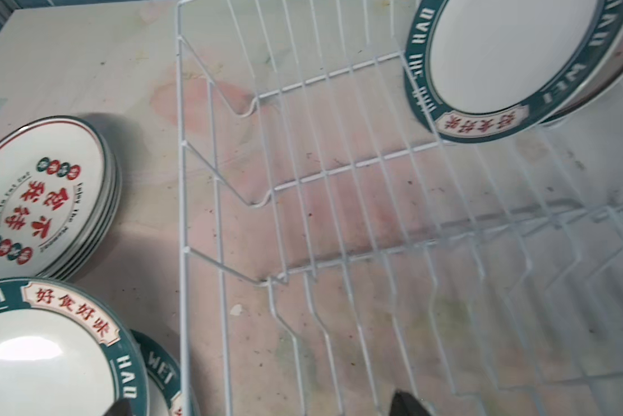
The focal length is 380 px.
Question: Going by the picture, should the plate at (x=526, y=5) be shifted right or left to make it less off-centre?
Answer: left

Question: Which way does the plate at (x=526, y=5) travel if it's shoved inward, toward the photo's middle, left or right?
Answer: left

